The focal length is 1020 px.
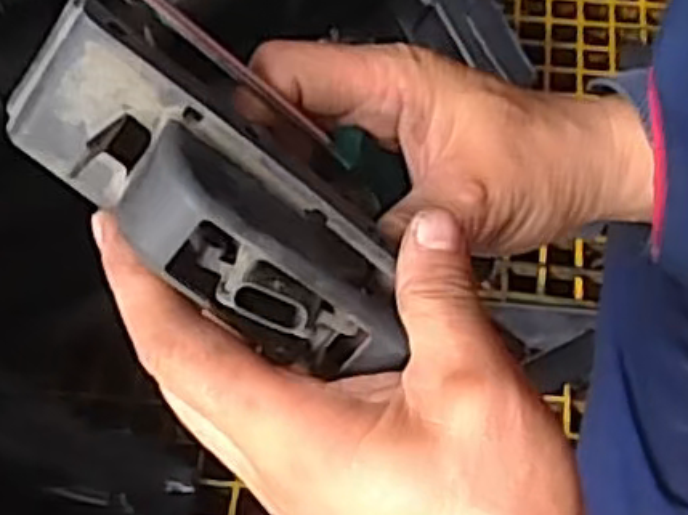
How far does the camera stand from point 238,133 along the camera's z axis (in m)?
0.307

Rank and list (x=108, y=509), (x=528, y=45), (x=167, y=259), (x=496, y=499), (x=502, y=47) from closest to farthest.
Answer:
(x=496, y=499) → (x=167, y=259) → (x=108, y=509) → (x=502, y=47) → (x=528, y=45)

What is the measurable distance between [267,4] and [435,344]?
0.867 m

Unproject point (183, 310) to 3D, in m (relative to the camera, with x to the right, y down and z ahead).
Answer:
(-0.046, 0.015, 0.294)

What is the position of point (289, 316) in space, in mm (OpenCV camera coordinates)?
(-15, 17, 284)

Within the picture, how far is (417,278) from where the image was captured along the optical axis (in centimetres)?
30.0

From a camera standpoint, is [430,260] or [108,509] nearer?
[430,260]

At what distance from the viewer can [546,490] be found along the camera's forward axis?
0.270 meters

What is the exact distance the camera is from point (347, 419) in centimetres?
27.8

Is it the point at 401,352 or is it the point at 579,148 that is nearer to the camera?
the point at 401,352

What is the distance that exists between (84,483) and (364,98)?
0.632 m

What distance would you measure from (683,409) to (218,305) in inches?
15.25

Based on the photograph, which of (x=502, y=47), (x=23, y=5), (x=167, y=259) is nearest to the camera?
(x=167, y=259)

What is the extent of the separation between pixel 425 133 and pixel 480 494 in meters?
0.143

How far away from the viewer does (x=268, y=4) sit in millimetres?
1096

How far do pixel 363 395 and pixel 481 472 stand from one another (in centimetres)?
4.1

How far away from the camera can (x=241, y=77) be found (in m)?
0.337

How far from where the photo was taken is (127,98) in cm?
30.7

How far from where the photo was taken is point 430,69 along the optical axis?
1.196ft

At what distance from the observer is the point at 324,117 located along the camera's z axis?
367mm

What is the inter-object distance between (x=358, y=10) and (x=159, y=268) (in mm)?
886

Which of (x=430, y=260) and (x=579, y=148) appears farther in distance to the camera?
(x=579, y=148)

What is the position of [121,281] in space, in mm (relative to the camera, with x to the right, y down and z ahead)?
(-65, 7, 302)
